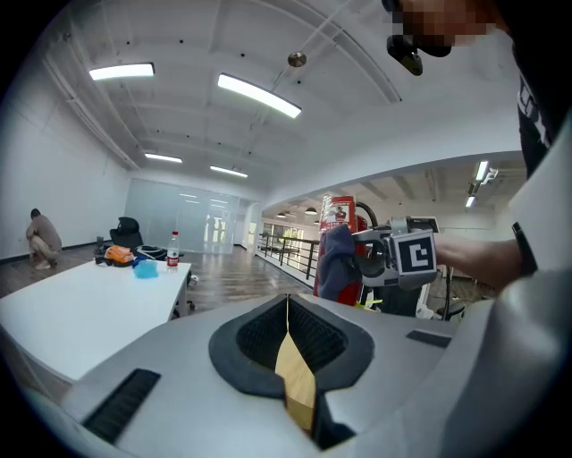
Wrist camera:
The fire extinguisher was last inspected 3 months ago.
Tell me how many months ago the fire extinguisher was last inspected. The fire extinguisher was last inspected 3 months ago.
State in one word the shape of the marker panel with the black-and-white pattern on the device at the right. Square
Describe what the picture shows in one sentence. A wide-angle view from a gripper shows a large, bright room with a white table on the left, a person crouching by the wall, and another person's arm beside a second gripper-like device next to a red extinguisher.
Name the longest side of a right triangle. The hypotenuse
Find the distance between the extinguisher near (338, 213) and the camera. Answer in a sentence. The extinguisher near (338, 213) has a depth from the camera of 1.1 feet.
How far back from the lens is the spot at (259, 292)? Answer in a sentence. The z-distance from the camera to the spot at (259, 292) is 7.3 feet.
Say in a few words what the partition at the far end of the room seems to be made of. Glass panels
